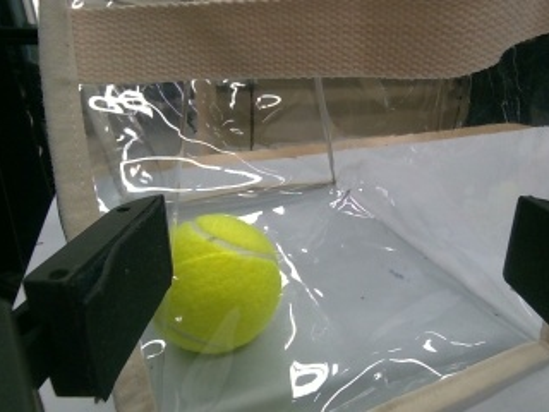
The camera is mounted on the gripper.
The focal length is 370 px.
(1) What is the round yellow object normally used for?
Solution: Playing tennis
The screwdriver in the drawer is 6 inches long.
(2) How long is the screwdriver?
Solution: The screwdriver is 6 inches long.
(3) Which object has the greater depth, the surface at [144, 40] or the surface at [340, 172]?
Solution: The surface at [340, 172]
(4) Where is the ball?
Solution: In the clear plastic bag
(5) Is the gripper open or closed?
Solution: The gripper is open.
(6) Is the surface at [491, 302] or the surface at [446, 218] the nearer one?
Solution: The surface at [491, 302]
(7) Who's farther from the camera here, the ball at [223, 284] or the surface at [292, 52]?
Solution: The ball at [223, 284]
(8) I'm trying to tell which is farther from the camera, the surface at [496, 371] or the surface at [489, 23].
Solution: The surface at [496, 371]
